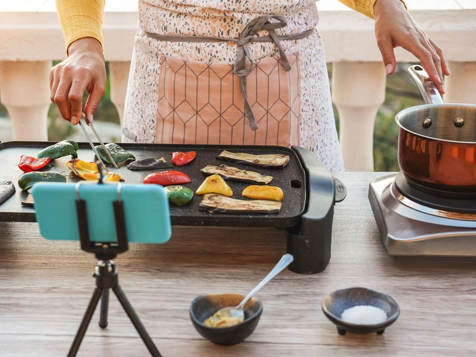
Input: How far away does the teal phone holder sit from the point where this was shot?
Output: 1.070 m.
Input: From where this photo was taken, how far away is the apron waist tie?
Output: 1.637 m.
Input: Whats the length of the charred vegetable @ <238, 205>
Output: 0.115 m.
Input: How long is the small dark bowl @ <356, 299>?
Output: 0.100 m.
